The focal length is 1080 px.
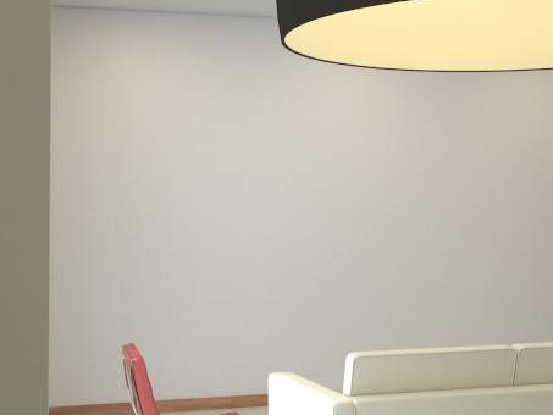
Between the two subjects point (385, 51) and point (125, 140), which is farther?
point (125, 140)

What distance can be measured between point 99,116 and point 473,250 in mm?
3412

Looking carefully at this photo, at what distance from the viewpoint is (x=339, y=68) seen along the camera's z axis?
29.8 ft

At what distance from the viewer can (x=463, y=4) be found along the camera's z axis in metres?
1.63

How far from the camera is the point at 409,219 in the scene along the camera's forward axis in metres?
9.26

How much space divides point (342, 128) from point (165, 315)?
214cm

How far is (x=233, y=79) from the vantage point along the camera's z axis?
8.84 metres

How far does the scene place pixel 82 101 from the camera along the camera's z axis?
8489 mm

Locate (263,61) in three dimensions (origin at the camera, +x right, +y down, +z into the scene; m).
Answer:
(-0.11, -1.21, 8.91)

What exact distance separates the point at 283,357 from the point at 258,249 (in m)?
0.90

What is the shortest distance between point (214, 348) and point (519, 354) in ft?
14.0

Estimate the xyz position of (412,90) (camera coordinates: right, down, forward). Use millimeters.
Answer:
(1174, -1010, 9286)

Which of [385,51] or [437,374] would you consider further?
[437,374]

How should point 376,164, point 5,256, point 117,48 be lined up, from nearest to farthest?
1. point 5,256
2. point 117,48
3. point 376,164

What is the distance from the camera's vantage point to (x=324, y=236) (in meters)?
9.04

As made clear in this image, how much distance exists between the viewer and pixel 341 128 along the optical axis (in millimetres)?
9092

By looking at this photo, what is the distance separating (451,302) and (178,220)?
249cm

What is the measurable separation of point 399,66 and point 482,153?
316 inches

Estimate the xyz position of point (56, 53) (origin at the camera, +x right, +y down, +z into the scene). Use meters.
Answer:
(-1.71, -1.21, 8.44)

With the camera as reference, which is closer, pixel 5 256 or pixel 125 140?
pixel 5 256

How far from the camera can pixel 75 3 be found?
8357 mm

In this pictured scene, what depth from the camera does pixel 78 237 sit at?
8469mm

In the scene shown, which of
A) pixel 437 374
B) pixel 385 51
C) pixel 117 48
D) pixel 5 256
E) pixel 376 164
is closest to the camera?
pixel 385 51
